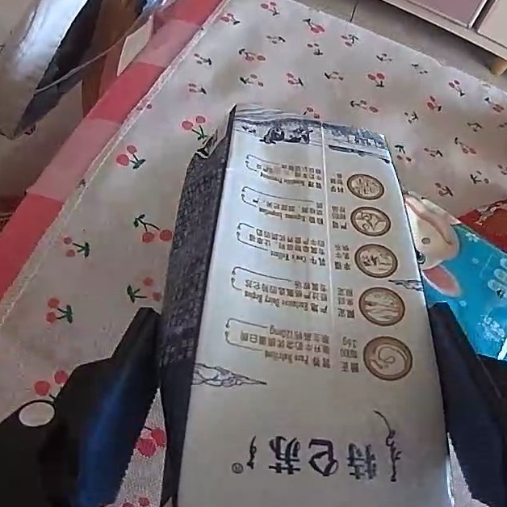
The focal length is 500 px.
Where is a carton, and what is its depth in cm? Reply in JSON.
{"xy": [301, 349], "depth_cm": 9.9}
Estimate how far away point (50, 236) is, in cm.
19.0
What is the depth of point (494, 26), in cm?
128.1
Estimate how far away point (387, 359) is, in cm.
10.2
